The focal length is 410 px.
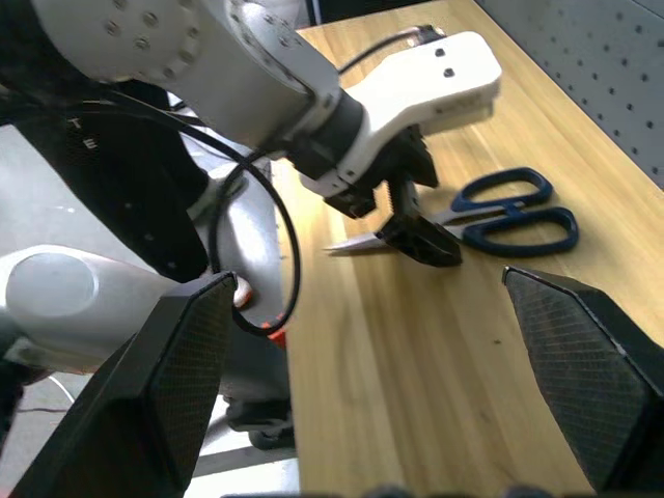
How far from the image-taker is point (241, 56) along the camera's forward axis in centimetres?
17.3

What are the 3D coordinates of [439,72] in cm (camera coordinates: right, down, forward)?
(5.7, -9.0, 20.6)

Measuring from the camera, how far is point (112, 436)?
0.061 metres

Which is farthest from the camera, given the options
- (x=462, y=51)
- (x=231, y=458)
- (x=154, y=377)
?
(x=231, y=458)

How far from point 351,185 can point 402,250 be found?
0.170 ft

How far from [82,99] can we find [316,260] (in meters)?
0.180

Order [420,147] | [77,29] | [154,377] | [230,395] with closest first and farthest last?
[154,377]
[77,29]
[420,147]
[230,395]

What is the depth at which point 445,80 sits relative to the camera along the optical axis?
20.2cm

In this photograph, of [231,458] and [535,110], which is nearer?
[535,110]

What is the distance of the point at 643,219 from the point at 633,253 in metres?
0.034

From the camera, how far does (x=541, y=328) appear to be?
8.8 cm

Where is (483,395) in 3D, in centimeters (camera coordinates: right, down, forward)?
(9.0, 8.2, 23.2)

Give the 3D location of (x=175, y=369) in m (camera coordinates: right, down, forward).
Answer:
(-0.026, 0.021, 0.071)

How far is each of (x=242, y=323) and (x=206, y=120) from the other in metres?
0.141

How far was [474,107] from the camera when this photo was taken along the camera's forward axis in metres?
0.207

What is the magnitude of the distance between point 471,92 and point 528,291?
138 millimetres

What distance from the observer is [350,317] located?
0.908 feet

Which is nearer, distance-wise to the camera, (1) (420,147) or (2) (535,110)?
(1) (420,147)

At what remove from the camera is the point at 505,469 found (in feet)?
0.684

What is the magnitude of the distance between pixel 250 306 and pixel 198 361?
99.3cm

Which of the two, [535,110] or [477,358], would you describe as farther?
[535,110]

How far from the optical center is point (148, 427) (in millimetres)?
64

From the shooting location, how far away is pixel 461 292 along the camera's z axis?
0.274m
